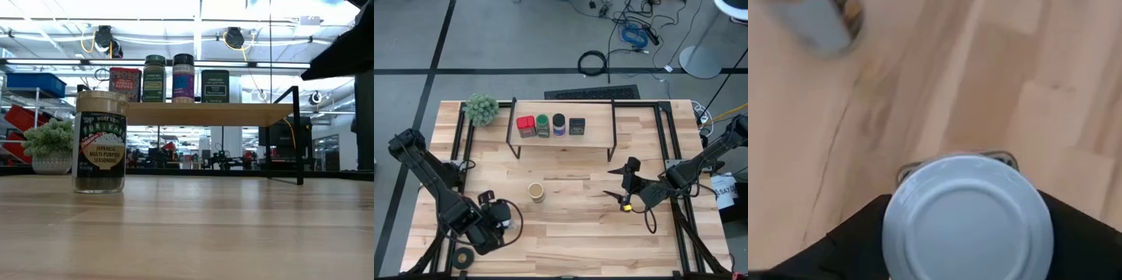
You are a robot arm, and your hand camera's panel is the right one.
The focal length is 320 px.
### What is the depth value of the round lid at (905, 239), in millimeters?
The round lid at (905, 239) sits about 80 millimeters away.

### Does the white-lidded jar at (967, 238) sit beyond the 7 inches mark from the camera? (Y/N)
N

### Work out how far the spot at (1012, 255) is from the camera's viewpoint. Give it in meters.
Close to 0.081 meters.

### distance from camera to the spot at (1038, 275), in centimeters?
Maybe 8.1 centimeters.

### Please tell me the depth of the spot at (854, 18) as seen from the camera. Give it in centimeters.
Estimated at 22.3 centimeters.

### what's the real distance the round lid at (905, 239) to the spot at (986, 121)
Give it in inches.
That's roughly 7.1 inches.

